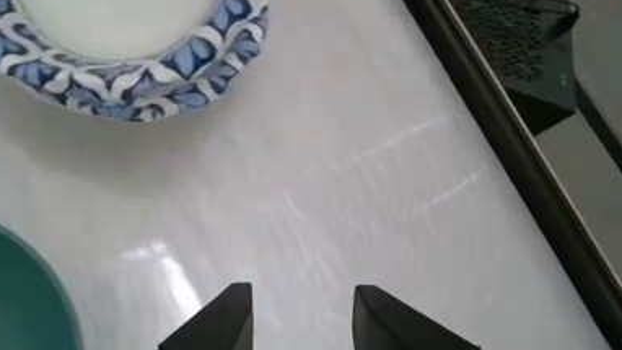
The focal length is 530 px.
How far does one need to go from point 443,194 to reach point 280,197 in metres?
0.126

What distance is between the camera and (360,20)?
1.492 feet

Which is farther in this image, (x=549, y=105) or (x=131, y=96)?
(x=549, y=105)

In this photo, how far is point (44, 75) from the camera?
0.267 meters

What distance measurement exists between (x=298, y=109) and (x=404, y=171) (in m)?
0.090

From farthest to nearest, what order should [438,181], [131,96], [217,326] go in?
[438,181] > [131,96] > [217,326]

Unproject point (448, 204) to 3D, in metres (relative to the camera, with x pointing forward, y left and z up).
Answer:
(0.399, -0.099, -0.022)

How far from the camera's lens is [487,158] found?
0.432 meters

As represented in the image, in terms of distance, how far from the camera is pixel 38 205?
0.293 meters

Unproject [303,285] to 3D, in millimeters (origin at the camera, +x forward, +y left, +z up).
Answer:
(329, 5, -70)

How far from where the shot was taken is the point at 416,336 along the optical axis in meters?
0.079

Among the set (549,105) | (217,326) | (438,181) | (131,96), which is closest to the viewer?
(217,326)

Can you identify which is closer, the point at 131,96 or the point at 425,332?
the point at 425,332

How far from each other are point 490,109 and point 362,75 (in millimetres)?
109

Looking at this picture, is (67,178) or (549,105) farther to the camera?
(549,105)

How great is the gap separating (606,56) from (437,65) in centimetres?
197.5

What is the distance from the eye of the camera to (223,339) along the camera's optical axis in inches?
2.98

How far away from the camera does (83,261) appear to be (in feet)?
0.946

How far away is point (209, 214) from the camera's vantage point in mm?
331

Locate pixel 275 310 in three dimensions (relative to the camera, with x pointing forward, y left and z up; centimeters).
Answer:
(31.5, 2.2, -8.2)

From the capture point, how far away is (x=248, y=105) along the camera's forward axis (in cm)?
37.9

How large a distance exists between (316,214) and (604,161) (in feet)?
5.697

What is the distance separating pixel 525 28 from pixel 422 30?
63.0 centimetres
